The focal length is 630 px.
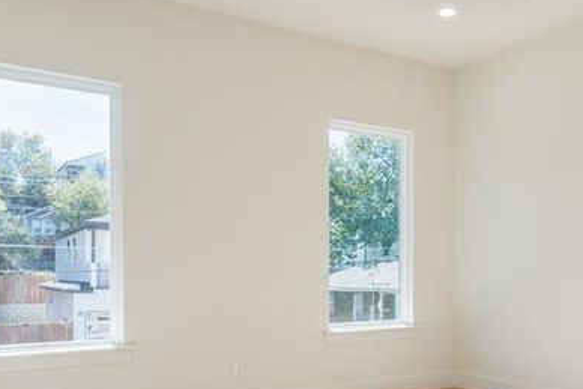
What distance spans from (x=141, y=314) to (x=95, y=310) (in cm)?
29

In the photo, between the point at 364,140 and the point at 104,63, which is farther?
the point at 364,140

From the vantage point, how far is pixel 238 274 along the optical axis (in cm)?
472

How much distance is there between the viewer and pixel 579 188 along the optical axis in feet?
14.6

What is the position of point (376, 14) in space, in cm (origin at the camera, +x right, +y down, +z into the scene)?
(64, -128, 469)

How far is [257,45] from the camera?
499 cm

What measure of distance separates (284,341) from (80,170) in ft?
6.13

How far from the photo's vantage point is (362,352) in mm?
5167

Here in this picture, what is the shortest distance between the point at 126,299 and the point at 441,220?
9.31 ft

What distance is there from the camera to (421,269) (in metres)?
5.53

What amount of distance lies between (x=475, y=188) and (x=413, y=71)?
3.89 feet

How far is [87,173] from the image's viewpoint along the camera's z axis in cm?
444

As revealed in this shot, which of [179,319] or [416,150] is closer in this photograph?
[179,319]

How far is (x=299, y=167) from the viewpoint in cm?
506

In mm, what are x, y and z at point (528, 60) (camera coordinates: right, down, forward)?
(1939, -1084, 5026)

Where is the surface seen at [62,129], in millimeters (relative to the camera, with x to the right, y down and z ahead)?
(-1425, -383, 4412)

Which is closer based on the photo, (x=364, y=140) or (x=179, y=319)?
(x=179, y=319)

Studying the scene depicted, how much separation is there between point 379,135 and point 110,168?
2.30 meters

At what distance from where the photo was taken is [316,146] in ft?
16.9

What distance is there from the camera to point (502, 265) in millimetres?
5099

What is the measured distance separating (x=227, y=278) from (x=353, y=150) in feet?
5.29
